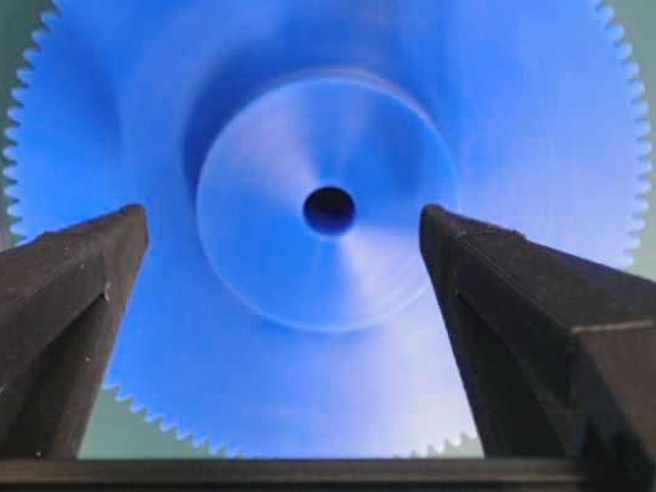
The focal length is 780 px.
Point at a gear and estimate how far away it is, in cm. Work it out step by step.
Position in the image: (332, 63)
Endpoints: (15, 178), (644, 178)
Span in pixels = 644 - 15 = 629 px
Real span: about 15.5 cm
Distance from the camera = focal length * real span / span in pixels = 780 * 15.5 / 629 = 19.2 cm
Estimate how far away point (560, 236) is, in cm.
19.5
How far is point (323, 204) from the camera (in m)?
0.189
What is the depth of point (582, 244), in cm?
19.5
